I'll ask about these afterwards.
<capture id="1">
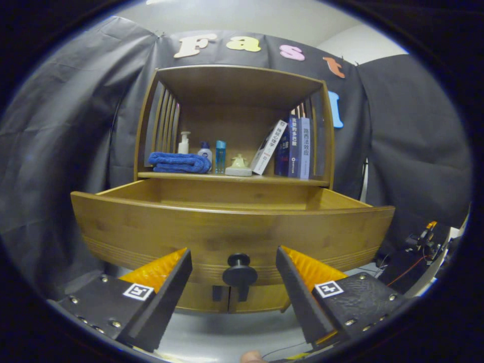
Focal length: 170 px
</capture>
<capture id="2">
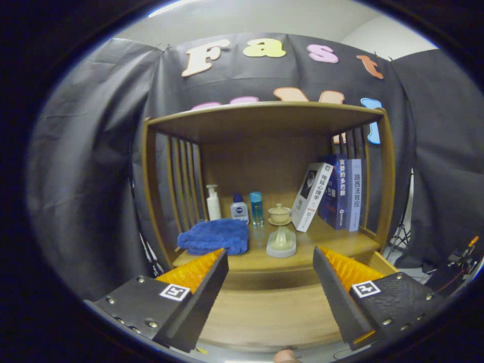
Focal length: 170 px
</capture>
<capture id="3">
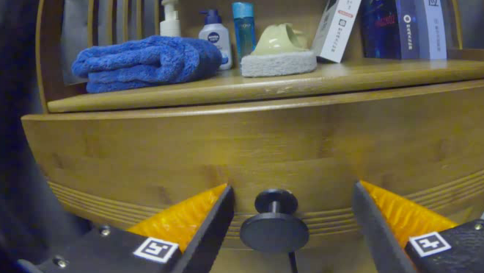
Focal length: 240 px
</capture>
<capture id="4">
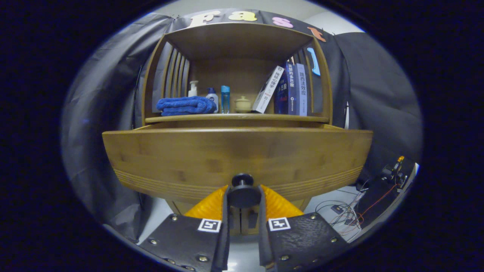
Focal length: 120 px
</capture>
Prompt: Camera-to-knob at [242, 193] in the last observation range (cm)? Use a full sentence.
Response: Measured from the camera, the knob at [242, 193] in the last observation is 11.7 centimetres away.

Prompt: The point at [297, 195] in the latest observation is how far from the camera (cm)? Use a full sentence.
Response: Seen from the camera, the point at [297, 195] in the latest observation lies at a depth of 15.9 centimetres.

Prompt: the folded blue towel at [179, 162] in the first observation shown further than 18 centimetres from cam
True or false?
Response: true

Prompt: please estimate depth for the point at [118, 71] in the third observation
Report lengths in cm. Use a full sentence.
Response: The z-distance from the camera to the point at [118, 71] in the third observation is 24.2 centimetres.

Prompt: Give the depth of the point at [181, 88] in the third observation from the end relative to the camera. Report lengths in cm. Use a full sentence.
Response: The point at [181, 88] in the third observation from the end appears at a camera distance of 71.1 centimetres.

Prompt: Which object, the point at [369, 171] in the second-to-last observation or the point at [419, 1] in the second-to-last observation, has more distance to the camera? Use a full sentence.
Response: Comparing the point at [419, 1] in the second-to-last observation and the point at [369, 171] in the second-to-last observation, the more distant object is the point at [419, 1] in the second-to-last observation.

